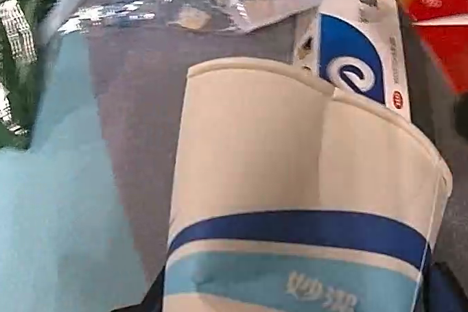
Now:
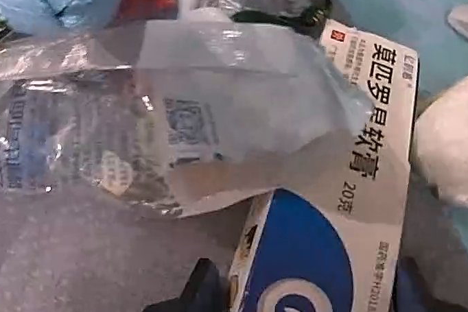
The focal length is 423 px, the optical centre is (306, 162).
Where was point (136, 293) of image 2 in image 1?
hidden
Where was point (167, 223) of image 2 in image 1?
[232, 43]
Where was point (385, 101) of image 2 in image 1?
out of view
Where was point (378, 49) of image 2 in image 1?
out of view
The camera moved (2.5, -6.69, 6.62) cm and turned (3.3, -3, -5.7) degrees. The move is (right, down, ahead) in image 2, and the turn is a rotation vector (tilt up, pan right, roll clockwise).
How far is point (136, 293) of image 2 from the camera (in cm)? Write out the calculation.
In image 1: hidden, so can't triangulate
Depth ≈ 11.6 cm
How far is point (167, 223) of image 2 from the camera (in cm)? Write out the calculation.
In image 1: (232, 43)
Lens distortion: too large to triangulate
Depth ≈ 12.9 cm
